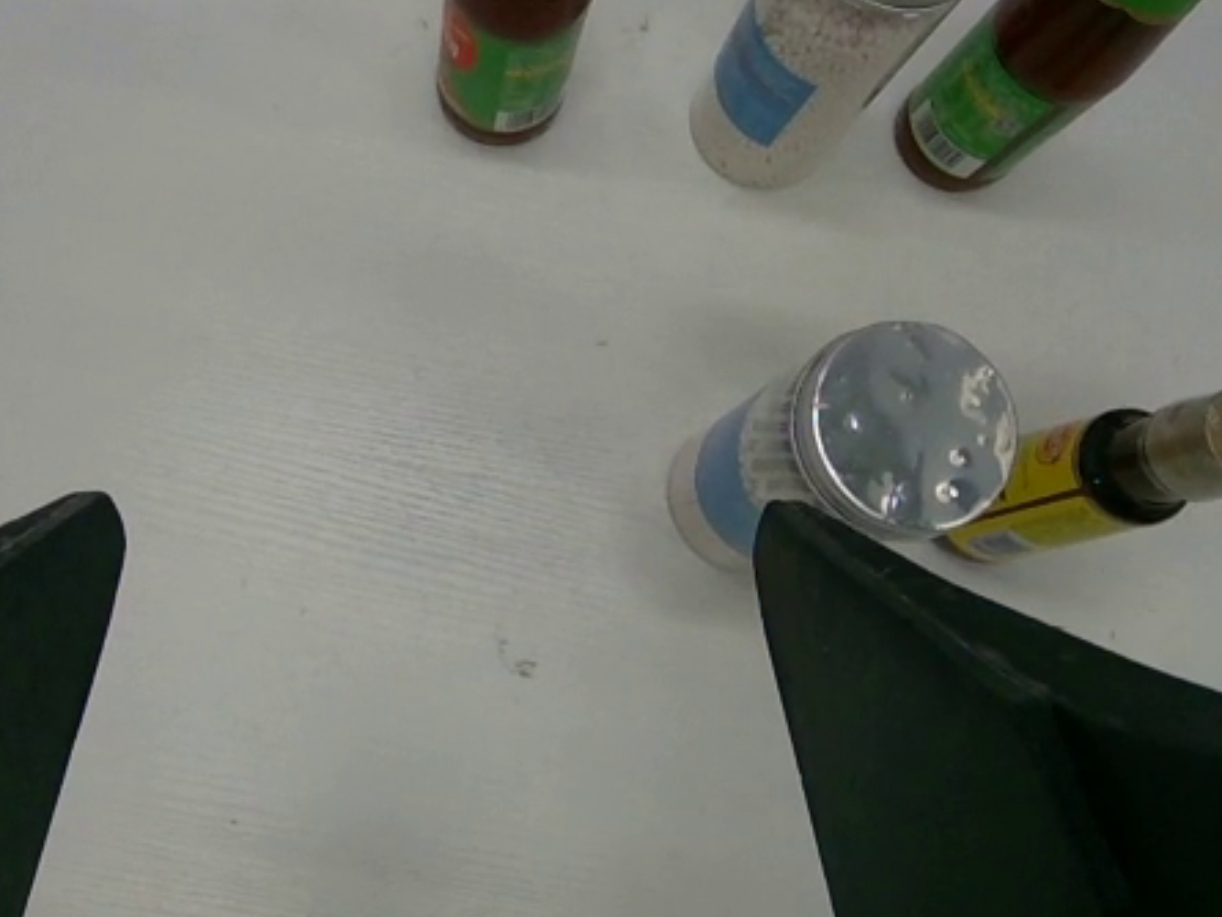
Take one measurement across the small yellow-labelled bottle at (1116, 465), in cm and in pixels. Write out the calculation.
Real size ≈ 3.5 cm
Endpoints: (1104, 412), (1132, 527)
Apparent size = sqrt((1132 - 1104)^2 + (527 - 412)^2) = 118 px
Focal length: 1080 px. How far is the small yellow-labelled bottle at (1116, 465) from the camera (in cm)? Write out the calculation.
Depth = focal length * real size / apparent size = 1080 * 3.5 / 118 = 32.0 cm
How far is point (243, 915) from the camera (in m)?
0.369
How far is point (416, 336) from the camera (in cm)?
42.0
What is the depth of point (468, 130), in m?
0.433
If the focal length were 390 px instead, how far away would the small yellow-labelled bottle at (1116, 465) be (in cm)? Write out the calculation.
Depth = focal length * real size / apparent size = 390 * 3.5 / 118 = 11.6 cm
